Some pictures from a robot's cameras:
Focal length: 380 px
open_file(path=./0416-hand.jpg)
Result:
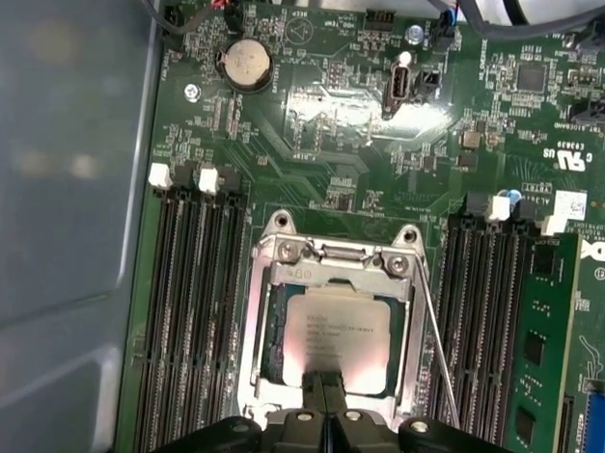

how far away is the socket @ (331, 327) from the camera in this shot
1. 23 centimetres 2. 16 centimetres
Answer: 2. 16 centimetres
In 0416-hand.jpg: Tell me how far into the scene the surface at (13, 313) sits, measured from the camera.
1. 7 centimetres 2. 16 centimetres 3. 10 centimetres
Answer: 3. 10 centimetres
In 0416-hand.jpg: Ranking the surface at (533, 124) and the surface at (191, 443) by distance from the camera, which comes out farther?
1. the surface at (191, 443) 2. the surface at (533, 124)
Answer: 2. the surface at (533, 124)
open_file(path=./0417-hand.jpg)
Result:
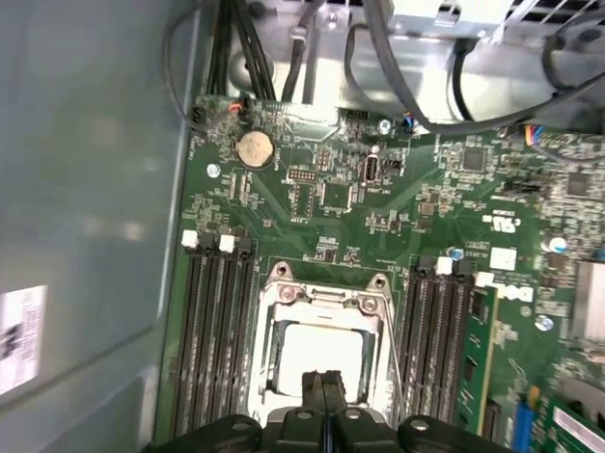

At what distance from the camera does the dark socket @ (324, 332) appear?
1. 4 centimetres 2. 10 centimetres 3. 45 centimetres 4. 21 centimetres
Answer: 4. 21 centimetres
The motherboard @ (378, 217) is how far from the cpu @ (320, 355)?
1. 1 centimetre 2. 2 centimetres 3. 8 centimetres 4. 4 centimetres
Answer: 3. 8 centimetres
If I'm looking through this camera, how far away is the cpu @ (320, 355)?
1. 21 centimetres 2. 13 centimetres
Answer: 1. 21 centimetres
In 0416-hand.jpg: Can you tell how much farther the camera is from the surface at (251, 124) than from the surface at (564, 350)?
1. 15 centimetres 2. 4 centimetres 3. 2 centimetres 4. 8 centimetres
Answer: 2. 4 centimetres
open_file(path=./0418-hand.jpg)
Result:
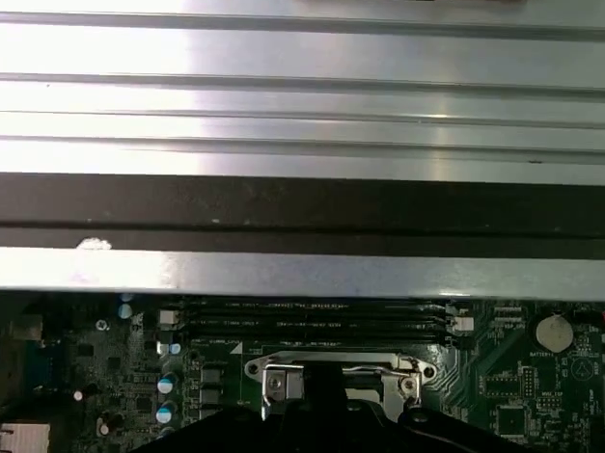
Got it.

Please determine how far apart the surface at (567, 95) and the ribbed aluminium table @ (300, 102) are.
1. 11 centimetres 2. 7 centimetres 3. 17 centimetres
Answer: 3. 17 centimetres
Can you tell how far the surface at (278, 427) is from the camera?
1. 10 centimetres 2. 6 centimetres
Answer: 1. 10 centimetres
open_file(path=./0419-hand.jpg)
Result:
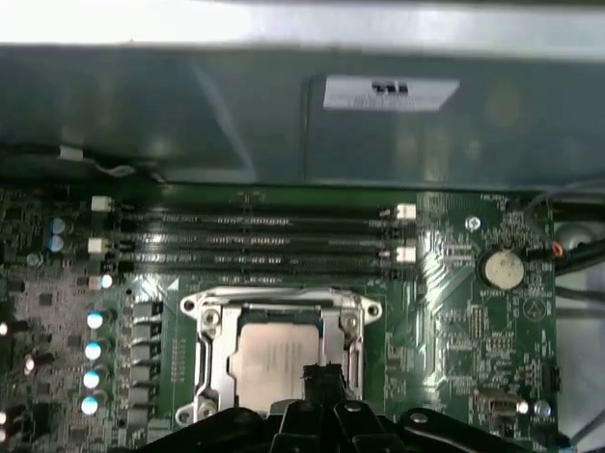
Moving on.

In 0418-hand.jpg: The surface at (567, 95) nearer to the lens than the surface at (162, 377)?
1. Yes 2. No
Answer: 2. No
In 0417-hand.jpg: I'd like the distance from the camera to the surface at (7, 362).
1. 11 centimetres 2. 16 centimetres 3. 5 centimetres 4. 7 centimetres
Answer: 1. 11 centimetres
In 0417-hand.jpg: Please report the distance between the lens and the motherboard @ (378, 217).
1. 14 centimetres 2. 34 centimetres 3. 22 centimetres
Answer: 3. 22 centimetres
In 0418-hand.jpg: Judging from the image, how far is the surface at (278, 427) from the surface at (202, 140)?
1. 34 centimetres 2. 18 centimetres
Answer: 2. 18 centimetres
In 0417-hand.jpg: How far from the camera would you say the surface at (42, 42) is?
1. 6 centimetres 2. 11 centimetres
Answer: 2. 11 centimetres
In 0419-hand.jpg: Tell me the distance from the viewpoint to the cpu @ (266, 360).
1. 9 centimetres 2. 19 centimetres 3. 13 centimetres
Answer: 2. 19 centimetres
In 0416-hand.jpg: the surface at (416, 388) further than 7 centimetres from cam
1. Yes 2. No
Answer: 1. Yes
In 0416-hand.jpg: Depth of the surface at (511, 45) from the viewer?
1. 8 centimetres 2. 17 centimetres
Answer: 2. 17 centimetres
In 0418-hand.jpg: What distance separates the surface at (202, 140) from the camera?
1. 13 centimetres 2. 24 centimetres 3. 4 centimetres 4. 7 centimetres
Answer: 2. 24 centimetres
